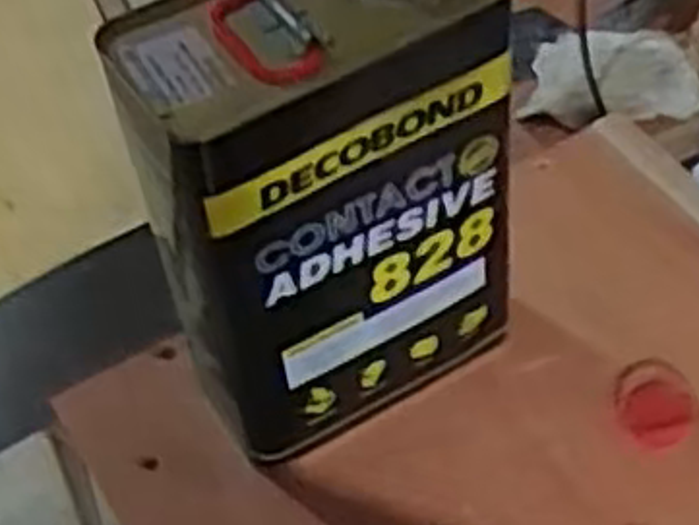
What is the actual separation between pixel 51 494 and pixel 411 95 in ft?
4.171

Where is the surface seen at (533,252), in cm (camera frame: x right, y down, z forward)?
(10.8, -0.6, 75.9)

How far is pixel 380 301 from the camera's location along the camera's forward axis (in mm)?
629

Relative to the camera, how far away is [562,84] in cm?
121.0

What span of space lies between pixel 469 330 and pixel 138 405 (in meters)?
0.186

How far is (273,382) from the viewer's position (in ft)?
2.075

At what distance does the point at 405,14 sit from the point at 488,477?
0.252 metres

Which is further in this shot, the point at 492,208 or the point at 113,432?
the point at 113,432

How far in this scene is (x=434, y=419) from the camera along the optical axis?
0.693 meters

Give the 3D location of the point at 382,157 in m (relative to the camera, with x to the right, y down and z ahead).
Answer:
(0.014, -0.045, 0.563)

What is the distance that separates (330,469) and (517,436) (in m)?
0.100

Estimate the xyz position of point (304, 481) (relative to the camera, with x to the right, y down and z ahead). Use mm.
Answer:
(-23, 114, 676)

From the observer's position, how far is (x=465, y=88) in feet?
1.837

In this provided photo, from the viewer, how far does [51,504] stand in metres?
1.715

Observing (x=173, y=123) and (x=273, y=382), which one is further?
(x=273, y=382)

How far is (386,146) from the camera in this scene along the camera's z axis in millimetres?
560

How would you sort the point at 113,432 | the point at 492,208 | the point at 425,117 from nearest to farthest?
the point at 425,117
the point at 492,208
the point at 113,432

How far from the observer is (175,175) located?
518 mm

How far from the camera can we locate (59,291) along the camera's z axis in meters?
1.348

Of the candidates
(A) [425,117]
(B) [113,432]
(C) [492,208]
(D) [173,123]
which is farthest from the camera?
(B) [113,432]

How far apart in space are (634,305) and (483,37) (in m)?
0.249

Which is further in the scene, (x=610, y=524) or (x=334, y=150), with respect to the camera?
(x=610, y=524)

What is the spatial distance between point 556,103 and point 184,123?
74.4 cm
